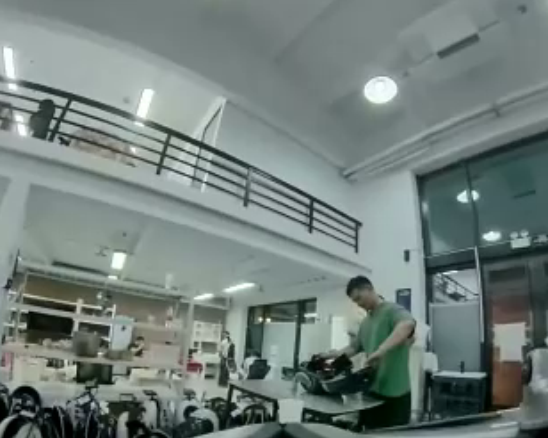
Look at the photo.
Q: Quick one: point (408, 246) nearer the lens than point (173, 89)? True or false?
A: True
Q: Need to know the nearer one: point (116, 155) or point (385, 129).
A: point (116, 155)
Q: Nearer to camera: point (128, 429), or point (399, 203)?
A: point (128, 429)
Q: Give the 3D distance separating point (399, 203) and point (173, 89). In metres, please. Digits only.
A: 4.73
Q: How far does point (507, 202) lie from the point of view of this shot (metres)? Digits only.
A: 3.54
Q: what is distance between point (128, 429) and point (116, 155)
In metres, please. Digits only.
A: 3.04
